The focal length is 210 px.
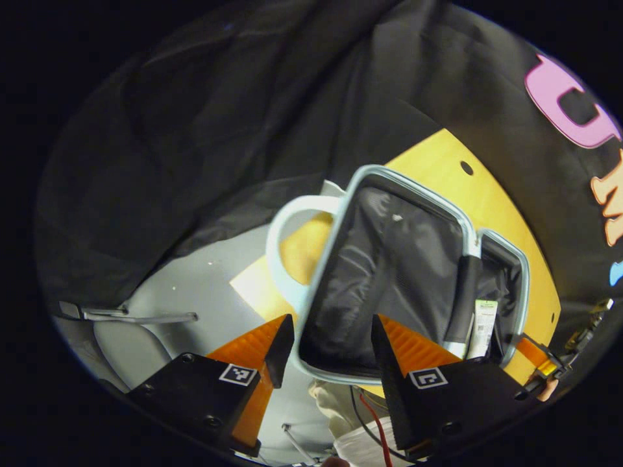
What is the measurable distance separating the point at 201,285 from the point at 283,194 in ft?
2.089

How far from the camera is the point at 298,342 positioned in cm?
18.4

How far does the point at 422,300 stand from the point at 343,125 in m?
0.759

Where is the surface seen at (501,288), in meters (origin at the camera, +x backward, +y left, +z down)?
(-0.309, -0.427, 0.144)

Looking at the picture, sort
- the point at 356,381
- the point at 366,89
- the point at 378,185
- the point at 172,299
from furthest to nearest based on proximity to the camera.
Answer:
the point at 172,299, the point at 366,89, the point at 378,185, the point at 356,381

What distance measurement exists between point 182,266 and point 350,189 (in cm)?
99.3

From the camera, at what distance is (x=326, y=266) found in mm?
213

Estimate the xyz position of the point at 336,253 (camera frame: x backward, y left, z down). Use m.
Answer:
(-0.230, -0.028, 0.026)

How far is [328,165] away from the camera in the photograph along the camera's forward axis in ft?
3.019

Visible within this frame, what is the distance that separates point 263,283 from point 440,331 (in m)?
0.249

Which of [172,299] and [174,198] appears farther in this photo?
[172,299]

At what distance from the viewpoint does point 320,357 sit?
0.191 meters

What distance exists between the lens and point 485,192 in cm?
43.5

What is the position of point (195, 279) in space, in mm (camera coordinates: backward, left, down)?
(-897, 583, 254)

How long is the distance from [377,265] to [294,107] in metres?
0.555

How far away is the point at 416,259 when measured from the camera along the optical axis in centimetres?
26.0

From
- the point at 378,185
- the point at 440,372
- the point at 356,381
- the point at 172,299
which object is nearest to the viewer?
the point at 440,372

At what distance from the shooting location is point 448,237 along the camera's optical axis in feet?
0.923

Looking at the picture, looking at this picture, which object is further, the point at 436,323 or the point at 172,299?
the point at 172,299

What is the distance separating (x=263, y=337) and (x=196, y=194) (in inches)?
23.18

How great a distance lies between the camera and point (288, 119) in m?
0.538

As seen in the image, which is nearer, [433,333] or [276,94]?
[433,333]

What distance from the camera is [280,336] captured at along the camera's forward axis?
10.9 centimetres
